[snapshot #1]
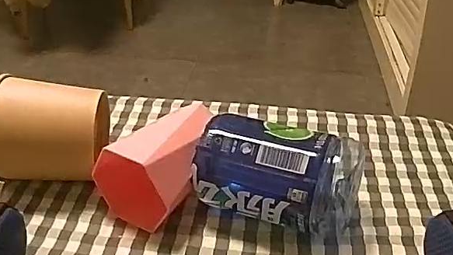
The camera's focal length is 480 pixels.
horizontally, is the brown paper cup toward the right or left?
left
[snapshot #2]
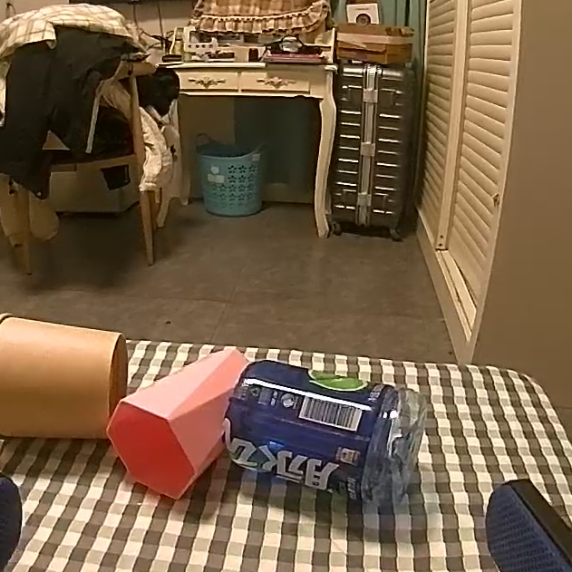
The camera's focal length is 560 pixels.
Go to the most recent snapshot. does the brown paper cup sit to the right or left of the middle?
left
